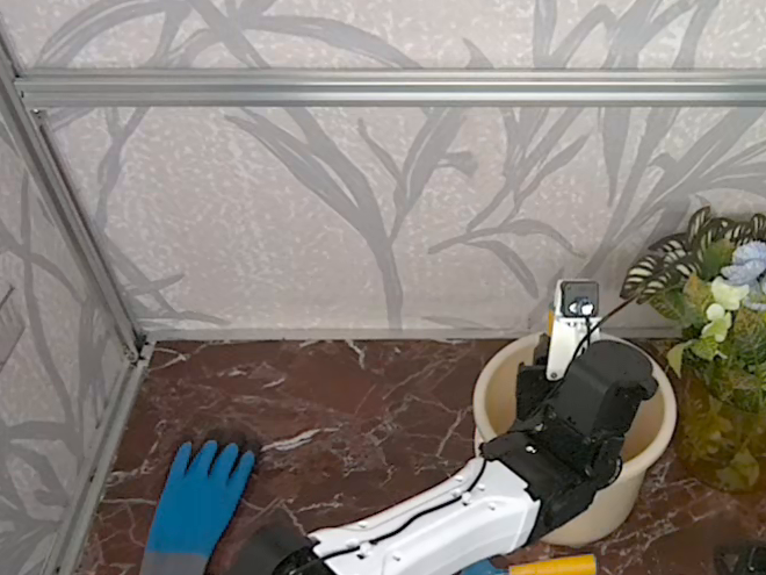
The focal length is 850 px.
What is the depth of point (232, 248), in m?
1.16
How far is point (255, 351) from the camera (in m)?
1.22
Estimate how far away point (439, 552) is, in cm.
57.1
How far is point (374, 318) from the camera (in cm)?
125.7
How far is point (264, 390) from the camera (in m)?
1.18
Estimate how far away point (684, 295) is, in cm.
93.4
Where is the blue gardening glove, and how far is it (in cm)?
(197, 498), 104.5 cm
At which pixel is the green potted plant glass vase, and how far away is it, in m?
(764, 332), 0.938 m
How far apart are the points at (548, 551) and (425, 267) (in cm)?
43.7
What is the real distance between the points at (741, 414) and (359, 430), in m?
0.49
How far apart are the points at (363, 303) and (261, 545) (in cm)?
74.6
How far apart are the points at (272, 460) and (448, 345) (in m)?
0.30
